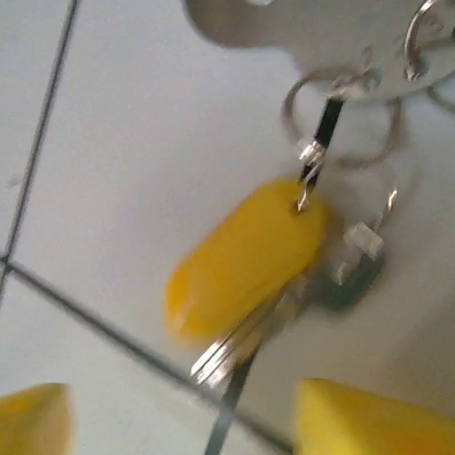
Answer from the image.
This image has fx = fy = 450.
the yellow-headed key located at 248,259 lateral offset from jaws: Right 14 mm
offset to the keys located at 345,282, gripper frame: Right 34 mm, up 22 mm, forward 13 mm
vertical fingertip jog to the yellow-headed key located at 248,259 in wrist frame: Up 24 mm
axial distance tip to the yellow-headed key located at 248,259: 18 mm
